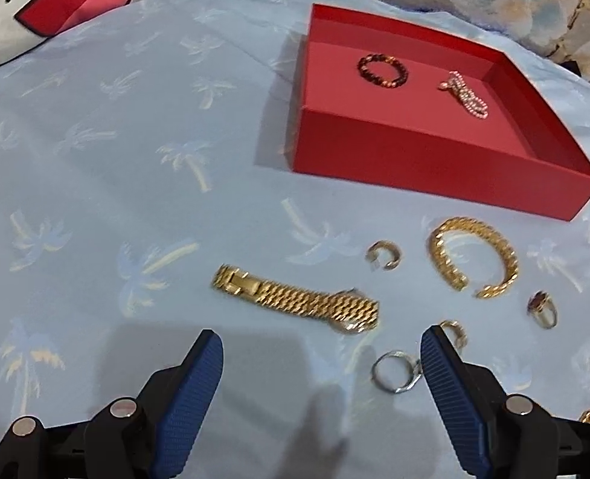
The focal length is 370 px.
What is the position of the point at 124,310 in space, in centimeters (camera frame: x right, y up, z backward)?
(-8.1, -3.4, -16.1)

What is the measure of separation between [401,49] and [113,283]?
1.266 ft

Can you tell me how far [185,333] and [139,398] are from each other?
8.0 centimetres

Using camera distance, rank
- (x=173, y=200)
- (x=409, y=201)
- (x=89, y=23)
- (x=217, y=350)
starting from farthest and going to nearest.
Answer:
(x=89, y=23) > (x=409, y=201) > (x=173, y=200) > (x=217, y=350)

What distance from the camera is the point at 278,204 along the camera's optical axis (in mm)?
218

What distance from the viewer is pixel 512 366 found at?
16.6 cm

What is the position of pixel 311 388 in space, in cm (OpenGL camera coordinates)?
(0.7, -6.4, -15.1)

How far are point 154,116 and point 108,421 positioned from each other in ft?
0.796

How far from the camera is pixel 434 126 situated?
0.995 feet

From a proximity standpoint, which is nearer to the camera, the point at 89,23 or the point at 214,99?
the point at 214,99

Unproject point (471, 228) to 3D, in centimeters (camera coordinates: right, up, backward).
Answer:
(11.6, 0.7, -22.6)

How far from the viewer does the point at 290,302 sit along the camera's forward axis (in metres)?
0.174

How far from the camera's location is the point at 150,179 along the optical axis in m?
0.218

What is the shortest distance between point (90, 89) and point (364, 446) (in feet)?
1.109

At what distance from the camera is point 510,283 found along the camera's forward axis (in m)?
0.202

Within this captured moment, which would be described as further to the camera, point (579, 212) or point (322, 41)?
point (322, 41)

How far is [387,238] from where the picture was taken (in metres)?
0.213

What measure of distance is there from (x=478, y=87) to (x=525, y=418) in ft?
1.385

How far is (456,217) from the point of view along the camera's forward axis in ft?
0.738

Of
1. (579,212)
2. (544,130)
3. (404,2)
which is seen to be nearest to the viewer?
(579,212)

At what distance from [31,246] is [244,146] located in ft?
0.505

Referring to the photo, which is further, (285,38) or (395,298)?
(285,38)

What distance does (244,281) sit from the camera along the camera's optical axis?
178 mm
